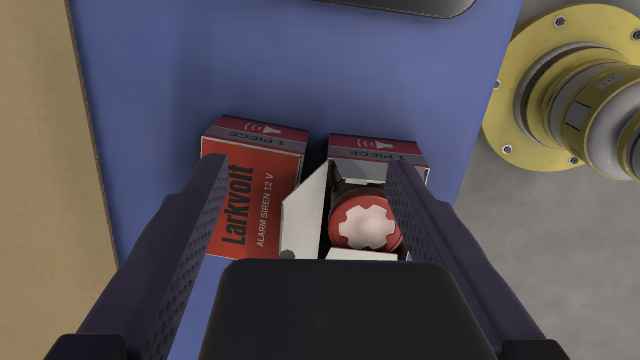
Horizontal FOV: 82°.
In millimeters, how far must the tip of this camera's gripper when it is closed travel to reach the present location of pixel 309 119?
101

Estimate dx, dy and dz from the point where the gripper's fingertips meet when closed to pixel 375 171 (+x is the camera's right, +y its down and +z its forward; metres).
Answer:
(0.037, -0.002, 0.043)

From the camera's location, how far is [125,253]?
0.322 meters

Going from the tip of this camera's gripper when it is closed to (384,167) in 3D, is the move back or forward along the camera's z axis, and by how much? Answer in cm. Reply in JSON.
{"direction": "forward", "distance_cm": 4.9}

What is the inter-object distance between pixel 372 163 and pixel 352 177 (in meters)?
0.025

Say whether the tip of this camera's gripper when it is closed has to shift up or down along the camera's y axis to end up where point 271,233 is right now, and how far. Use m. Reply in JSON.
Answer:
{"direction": "down", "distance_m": 0.039}

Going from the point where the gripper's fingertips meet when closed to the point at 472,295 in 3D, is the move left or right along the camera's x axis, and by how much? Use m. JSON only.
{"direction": "right", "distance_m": 0.043}

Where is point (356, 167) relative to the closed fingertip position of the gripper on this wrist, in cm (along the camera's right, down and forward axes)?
(2.6, -0.4, 4.6)

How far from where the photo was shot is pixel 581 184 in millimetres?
1086

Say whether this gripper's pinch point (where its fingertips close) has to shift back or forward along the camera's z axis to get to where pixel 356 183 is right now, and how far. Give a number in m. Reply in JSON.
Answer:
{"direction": "forward", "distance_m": 0.071}

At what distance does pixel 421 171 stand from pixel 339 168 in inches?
1.93

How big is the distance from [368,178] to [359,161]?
2.3cm

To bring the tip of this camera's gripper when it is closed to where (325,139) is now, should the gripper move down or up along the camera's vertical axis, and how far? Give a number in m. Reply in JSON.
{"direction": "up", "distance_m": 0.026}

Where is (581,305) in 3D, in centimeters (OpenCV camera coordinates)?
(90.6, 43.5, 128.8)

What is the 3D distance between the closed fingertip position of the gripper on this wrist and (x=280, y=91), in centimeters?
10.5

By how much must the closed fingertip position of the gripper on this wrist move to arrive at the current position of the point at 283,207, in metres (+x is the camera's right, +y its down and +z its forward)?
(-0.012, 0.016, 0.008)

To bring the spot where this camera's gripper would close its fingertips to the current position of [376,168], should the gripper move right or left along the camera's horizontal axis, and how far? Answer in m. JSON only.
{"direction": "right", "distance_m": 0.038}

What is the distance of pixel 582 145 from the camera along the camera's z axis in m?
0.718

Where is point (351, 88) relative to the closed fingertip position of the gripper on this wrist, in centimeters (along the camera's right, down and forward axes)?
(2.6, -5.9, 8.1)

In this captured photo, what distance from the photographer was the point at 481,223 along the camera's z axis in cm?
116.1
